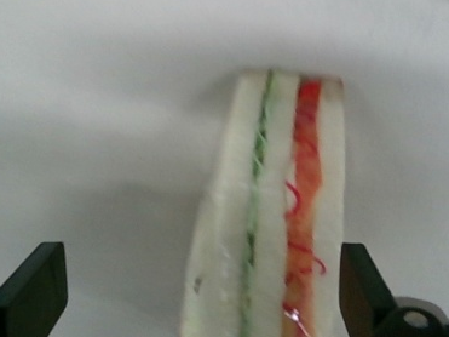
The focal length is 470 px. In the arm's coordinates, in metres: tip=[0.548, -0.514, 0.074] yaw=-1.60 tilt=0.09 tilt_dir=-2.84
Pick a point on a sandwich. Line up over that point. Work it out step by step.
Sandwich: pixel (269, 227)
Where the gripper would land: (207, 236)
Error right in the image ~ 0.023 m
Error up in the image ~ 0.004 m
Image right, in the arm's axes = (cos(yaw), sin(yaw)) = (cos(-1.60), sin(-1.60)) = (-0.029, -1.000)
Image up, in the arm's axes = (-sin(yaw), cos(yaw)) = (1.000, -0.029)
Move = error right * image right + error up * image up = 0.023 * (-0.029, -1.000) + 0.004 * (1.000, -0.029) = (0.003, -0.023) m
New position = tip + move = (0.548, -0.514) + (0.003, -0.023) = (0.551, -0.537) m
Distance to move = sqrt(0.003**2 + (-0.023)**2) = 0.023 m
Lined up already (within 0.02 m)? 0.023 >= 0.02, so no
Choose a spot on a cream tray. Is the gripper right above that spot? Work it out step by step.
Cream tray: pixel (69, 21)
Where the gripper would land: (207, 236)
Error right in the image ~ -0.062 m
Error up in the image ~ 0.073 m
Image right, in the arm's axes = (cos(yaw), sin(yaw)) = (cos(-1.60), sin(-1.60)) = (-0.029, -1.000)
Image up, in the arm's axes = (-sin(yaw), cos(yaw)) = (1.000, -0.029)
Move = error right * image right + error up * image up = -0.062 * (-0.029, -1.000) + 0.073 * (1.000, -0.029) = (0.075, 0.060) m
New position = tip + move = (0.548, -0.514) + (0.075, 0.060) = (0.623, -0.454) m
Distance to move = sqrt(0.075**2 + 0.060**2) = 0.096 m
Lined up (within 0.02 m)? 0.096 >= 0.02, so no
